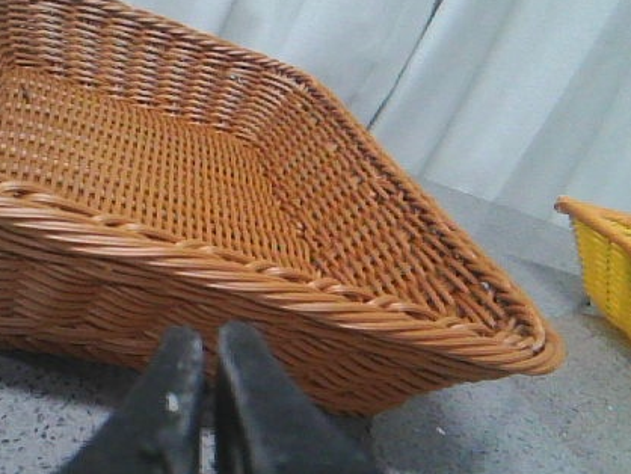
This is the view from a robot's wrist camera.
How far forward must the end effector still travel before its fingertips draw even with the brown wicker basket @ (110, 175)? Tell me briefly.
About 26.1 centimeters along the axis.
Could you tell me how far to the left or right the brown wicker basket is from the fingers? Tell me briefly.
Maybe 4.5 centimeters to the left.
